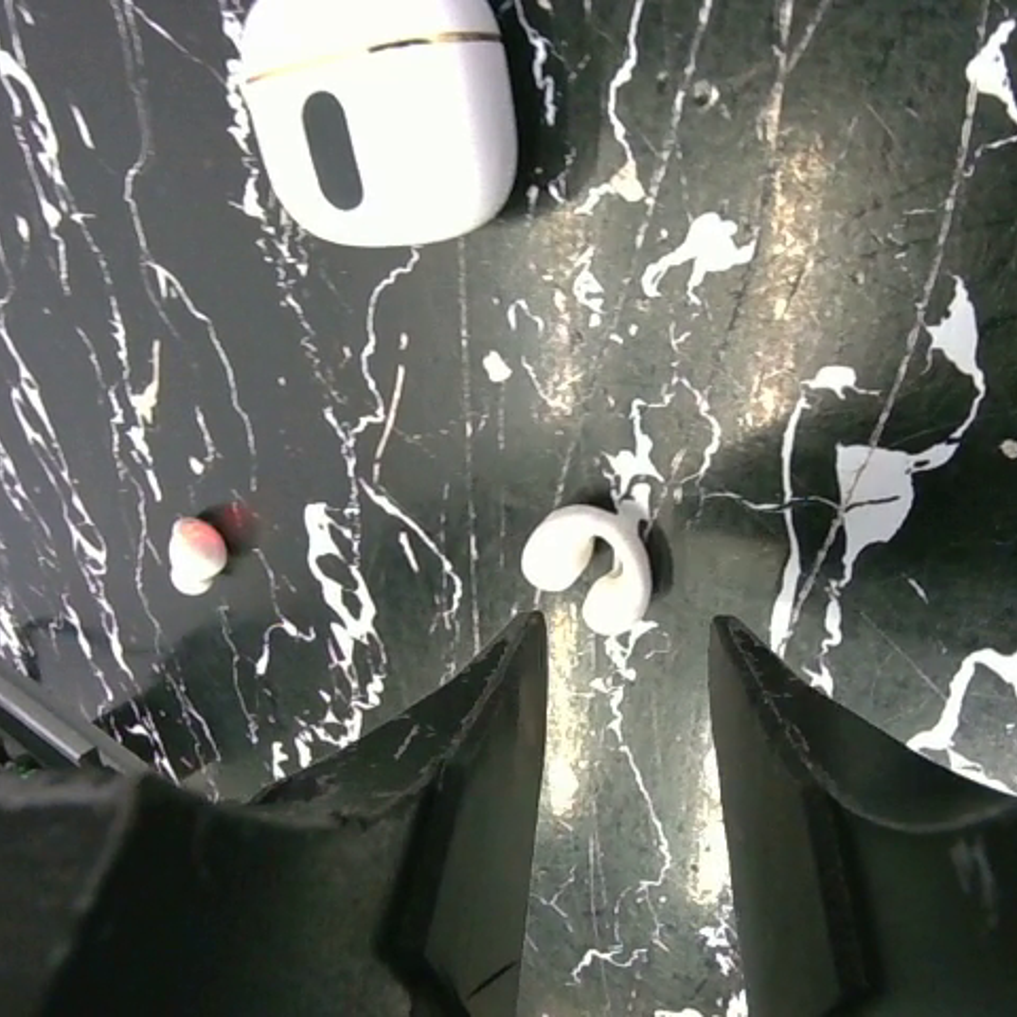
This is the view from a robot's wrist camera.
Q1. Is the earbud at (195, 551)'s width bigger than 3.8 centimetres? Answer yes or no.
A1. no

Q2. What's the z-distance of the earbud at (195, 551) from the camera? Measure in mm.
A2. That's 256 millimetres.

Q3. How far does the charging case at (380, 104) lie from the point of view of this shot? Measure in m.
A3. Its depth is about 0.130 metres.

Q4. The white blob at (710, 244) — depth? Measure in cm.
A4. Estimated at 13.5 centimetres.

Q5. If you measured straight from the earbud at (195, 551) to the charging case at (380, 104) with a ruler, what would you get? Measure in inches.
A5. It's about 6.9 inches.

